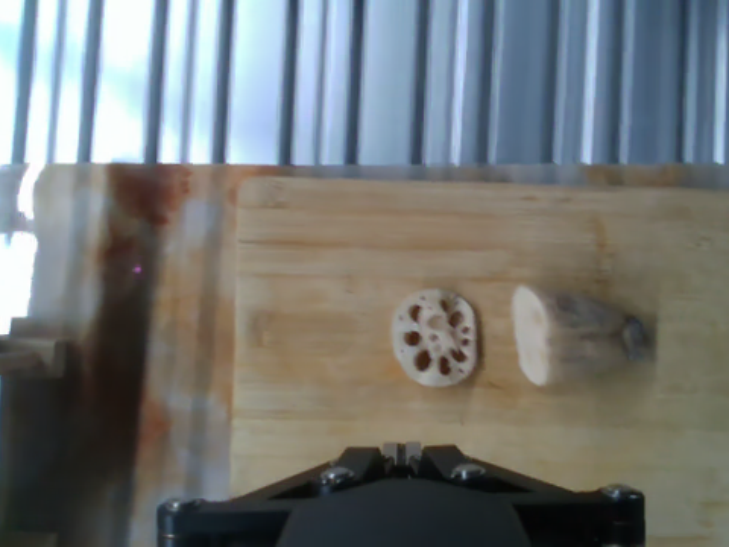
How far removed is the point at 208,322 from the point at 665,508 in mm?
286

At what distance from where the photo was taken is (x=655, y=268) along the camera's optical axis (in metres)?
0.386

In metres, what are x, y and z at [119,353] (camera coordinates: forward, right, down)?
(0.422, -0.145, 0.047)

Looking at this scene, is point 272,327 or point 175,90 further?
point 175,90

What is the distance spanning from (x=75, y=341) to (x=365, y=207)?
0.624 feet

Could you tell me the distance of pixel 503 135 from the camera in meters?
0.413

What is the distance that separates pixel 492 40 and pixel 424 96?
0.055 meters

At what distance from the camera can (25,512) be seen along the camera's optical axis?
42.1 cm

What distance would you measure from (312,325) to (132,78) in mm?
188

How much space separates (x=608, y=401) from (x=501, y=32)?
230 millimetres

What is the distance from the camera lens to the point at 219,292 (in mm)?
419

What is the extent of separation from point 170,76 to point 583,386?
30.8 cm

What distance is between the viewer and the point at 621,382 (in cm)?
38.4

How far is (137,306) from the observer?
1.385 ft

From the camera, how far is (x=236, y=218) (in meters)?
0.420

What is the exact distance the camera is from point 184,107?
1.399 feet

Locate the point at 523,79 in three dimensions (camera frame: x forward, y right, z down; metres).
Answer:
(0.414, 0.097, -0.119)

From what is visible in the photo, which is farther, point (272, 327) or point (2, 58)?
point (2, 58)

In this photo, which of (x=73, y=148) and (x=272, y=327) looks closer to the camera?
(x=272, y=327)

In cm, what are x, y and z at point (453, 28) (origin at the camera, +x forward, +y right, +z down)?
(41.8, 5.5, -15.1)

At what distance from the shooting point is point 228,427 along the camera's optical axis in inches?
16.37
